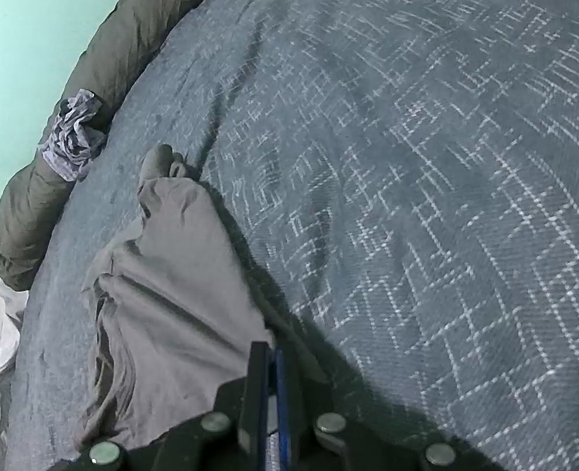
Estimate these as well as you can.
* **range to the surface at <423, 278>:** 0.10 metres
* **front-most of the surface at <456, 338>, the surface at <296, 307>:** the surface at <456, 338>
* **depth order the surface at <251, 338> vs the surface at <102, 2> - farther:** the surface at <102, 2>
